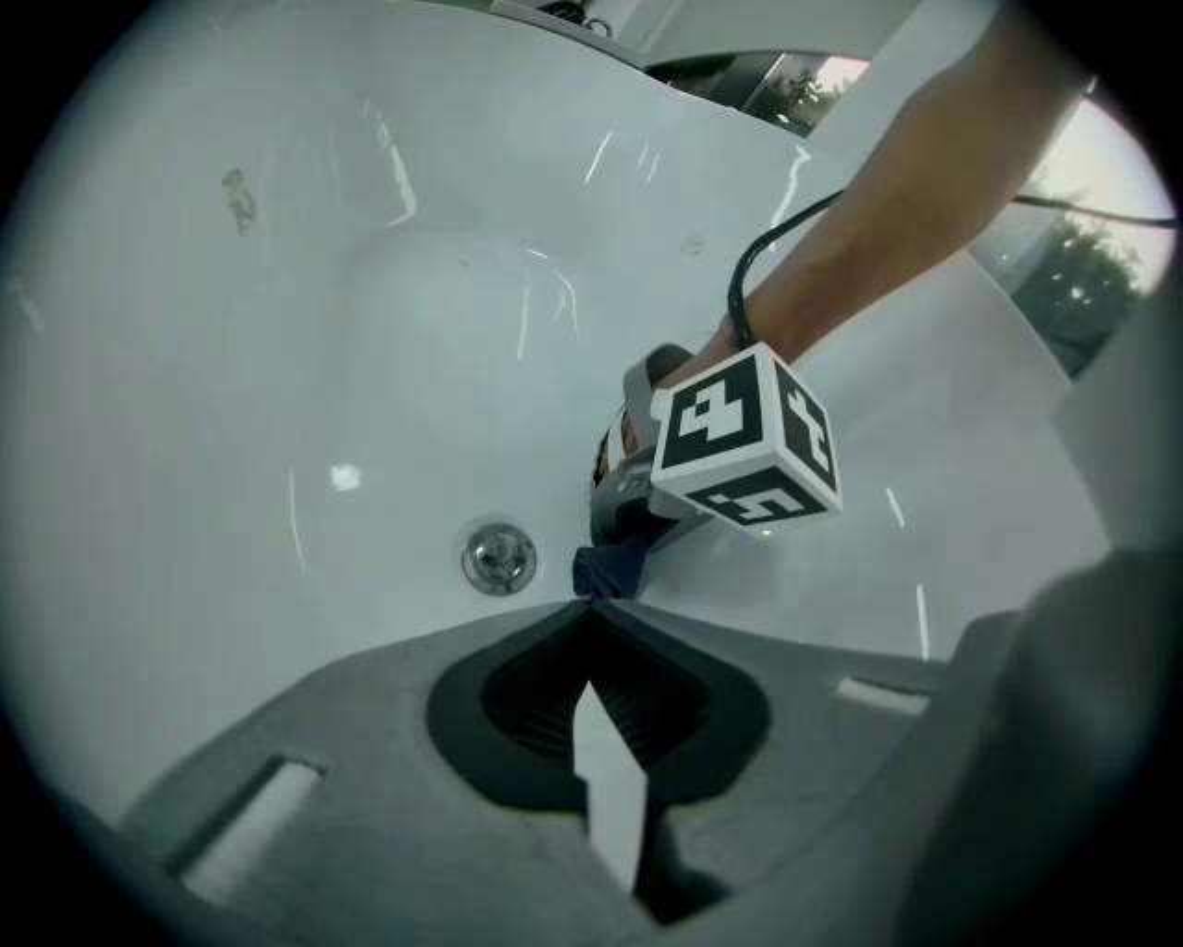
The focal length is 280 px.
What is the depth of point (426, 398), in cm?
28.8
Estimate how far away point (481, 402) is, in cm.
31.2
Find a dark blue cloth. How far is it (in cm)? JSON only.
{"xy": [605, 570], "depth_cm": 21.9}
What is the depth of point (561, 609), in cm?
9.7
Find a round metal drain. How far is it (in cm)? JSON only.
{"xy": [500, 557], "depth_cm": 24.7}
